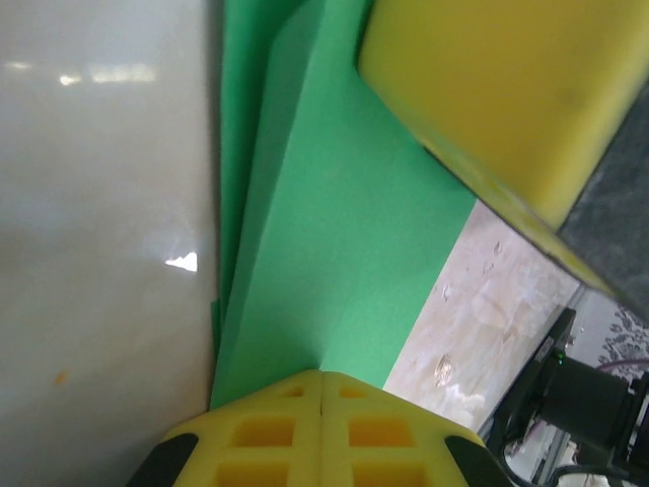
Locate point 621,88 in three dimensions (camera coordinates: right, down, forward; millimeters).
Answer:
(28, -15, 37)

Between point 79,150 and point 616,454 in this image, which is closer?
point 79,150

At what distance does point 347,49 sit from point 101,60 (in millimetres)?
31

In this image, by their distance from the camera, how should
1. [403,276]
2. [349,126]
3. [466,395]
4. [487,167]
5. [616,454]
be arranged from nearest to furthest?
[487,167], [349,126], [403,276], [466,395], [616,454]

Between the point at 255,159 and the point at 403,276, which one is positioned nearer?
the point at 255,159

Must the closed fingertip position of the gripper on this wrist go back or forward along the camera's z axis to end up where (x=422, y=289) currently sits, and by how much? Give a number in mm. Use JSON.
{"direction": "forward", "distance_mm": 23}

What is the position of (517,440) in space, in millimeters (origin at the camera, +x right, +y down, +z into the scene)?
(157, 152, 310)

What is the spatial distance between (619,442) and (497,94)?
14.15 inches

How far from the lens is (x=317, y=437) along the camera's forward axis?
0.208ft

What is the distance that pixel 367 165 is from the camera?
7.3cm

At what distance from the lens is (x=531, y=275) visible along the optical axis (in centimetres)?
24.0

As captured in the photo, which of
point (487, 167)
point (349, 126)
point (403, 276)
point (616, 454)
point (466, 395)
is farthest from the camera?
point (616, 454)

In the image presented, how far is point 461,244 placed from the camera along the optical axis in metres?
0.139

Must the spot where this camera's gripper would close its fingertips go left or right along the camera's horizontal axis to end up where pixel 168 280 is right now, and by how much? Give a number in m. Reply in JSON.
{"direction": "left", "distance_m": 0.023}

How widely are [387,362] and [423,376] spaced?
39 millimetres

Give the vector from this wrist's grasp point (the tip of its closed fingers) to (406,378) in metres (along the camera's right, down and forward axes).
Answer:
(0.030, 0.011, 0.044)

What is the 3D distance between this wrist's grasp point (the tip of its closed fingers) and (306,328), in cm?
2.2

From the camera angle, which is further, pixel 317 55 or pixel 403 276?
pixel 403 276

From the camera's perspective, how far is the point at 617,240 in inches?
1.72

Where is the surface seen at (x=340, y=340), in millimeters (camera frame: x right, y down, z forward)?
(5, 22, 94)

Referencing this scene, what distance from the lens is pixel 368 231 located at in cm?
8.3

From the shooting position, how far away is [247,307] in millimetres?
67

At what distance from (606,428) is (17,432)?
375 millimetres

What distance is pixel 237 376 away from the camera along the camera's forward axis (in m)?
0.072

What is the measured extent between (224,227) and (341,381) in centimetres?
4.3

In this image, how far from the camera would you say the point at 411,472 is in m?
0.059

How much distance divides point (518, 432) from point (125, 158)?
363mm
